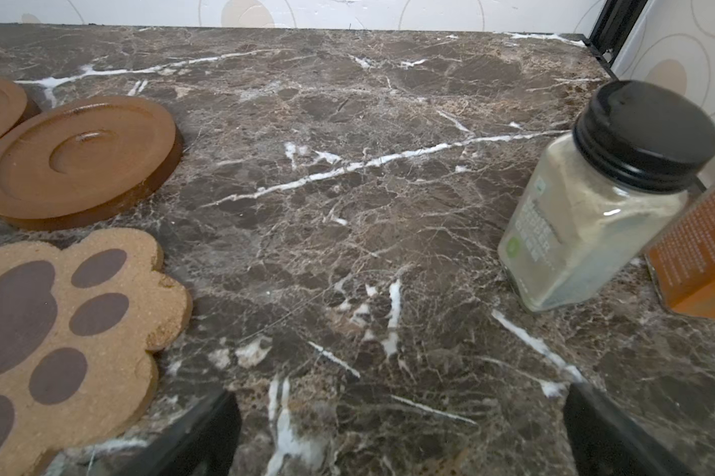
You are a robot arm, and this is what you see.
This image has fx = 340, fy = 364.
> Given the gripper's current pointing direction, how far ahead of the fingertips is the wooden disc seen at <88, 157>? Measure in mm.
~154 mm.
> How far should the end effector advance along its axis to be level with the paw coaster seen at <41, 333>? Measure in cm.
~5.8 cm.
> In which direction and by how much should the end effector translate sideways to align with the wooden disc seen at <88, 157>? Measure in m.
0.204 m left.
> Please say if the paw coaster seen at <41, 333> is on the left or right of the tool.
Left.
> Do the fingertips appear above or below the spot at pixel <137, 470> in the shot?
Above.
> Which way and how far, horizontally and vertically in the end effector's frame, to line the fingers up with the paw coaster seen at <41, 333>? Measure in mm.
168 mm left, 32 mm down.
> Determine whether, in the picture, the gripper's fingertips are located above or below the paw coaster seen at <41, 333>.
Below.
